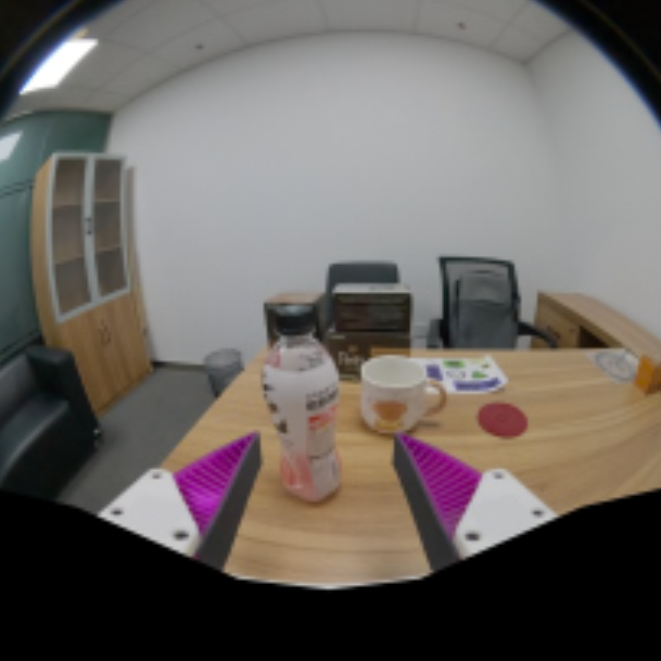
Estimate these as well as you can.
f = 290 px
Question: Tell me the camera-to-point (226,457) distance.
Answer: 12 cm

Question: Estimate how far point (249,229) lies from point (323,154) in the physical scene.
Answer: 67 cm

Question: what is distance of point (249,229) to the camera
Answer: 170 cm

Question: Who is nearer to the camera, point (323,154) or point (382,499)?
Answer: point (382,499)

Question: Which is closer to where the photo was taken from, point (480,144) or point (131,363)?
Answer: point (480,144)

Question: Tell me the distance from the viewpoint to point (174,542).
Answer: 5 cm

